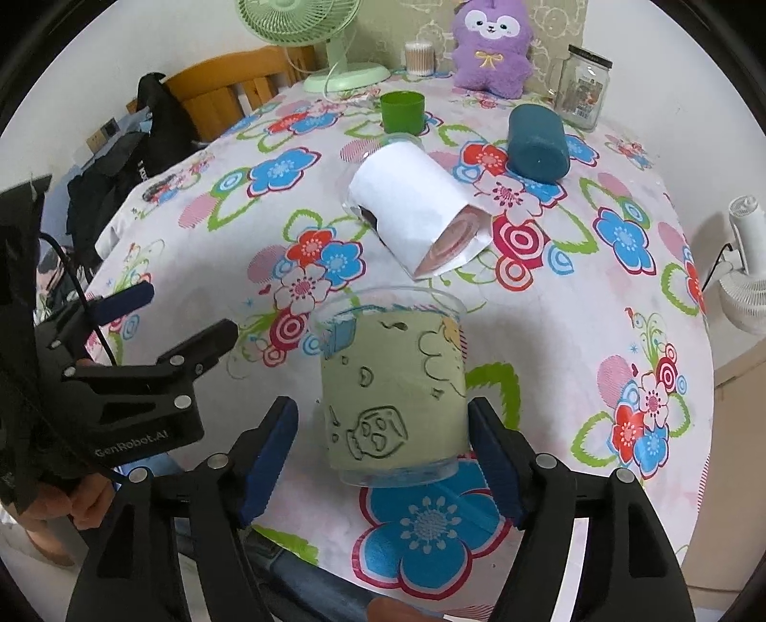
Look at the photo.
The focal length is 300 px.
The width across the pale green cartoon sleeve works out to 5.7 cm.
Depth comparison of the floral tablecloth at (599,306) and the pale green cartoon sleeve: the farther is the floral tablecloth.
